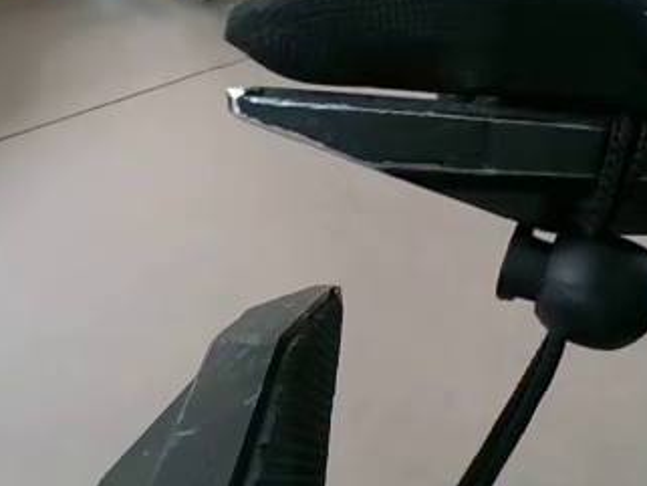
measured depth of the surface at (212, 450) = 6.8 cm.
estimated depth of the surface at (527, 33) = 10.2 cm.
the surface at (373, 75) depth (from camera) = 10.7 cm.
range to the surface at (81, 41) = 34.2 cm.
